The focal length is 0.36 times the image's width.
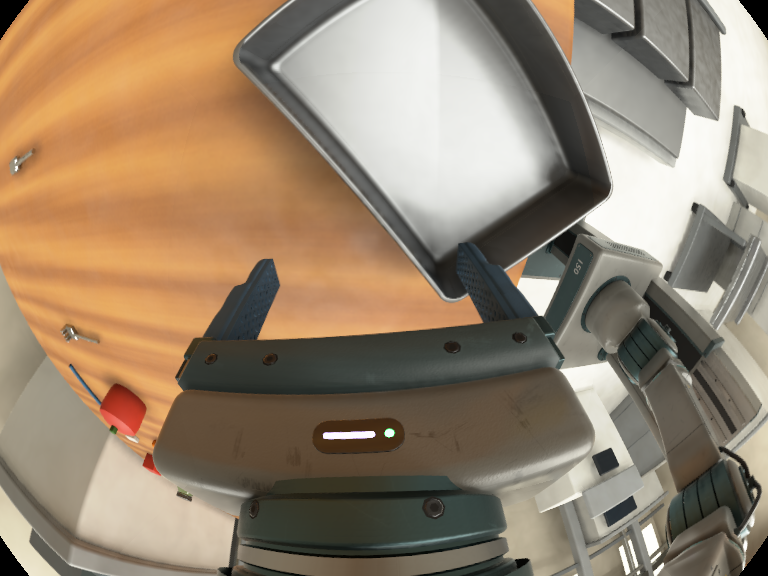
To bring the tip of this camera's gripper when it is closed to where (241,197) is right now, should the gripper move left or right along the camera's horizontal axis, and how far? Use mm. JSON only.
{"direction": "left", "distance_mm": 89}

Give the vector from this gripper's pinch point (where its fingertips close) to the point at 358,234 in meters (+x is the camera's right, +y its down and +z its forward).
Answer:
(-0.007, -0.023, 0.029)

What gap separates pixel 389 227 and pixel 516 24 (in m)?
0.145

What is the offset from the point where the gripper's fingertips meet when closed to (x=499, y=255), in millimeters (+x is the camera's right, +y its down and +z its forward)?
(85, -6, 2)

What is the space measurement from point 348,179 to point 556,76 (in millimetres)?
135

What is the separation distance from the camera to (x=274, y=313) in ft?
0.744

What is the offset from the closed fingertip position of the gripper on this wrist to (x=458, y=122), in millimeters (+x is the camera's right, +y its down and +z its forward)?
(58, -89, -16)

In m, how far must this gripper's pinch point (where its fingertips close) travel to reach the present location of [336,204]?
0.049

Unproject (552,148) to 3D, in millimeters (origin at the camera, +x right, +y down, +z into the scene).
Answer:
(121, -100, 154)

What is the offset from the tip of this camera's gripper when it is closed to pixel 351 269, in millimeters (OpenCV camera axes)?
(-14, 0, 44)

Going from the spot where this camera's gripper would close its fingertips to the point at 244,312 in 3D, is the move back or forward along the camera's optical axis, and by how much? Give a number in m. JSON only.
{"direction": "back", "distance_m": 0.048}

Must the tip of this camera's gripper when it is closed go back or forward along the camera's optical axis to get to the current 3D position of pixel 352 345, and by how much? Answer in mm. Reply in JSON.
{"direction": "back", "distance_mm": 88}

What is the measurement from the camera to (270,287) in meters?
0.150

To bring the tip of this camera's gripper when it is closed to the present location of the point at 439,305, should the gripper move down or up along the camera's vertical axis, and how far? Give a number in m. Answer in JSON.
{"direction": "down", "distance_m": 0.029}

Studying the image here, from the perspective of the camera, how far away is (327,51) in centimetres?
11.8

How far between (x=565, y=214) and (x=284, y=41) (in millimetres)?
198

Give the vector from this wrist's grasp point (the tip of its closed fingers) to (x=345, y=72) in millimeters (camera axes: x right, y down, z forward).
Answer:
(-12, -113, -36)

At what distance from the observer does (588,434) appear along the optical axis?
43 millimetres

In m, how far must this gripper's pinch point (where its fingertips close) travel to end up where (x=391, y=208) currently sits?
0.042

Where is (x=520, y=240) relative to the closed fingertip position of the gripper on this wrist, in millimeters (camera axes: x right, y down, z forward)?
(98, -16, -3)
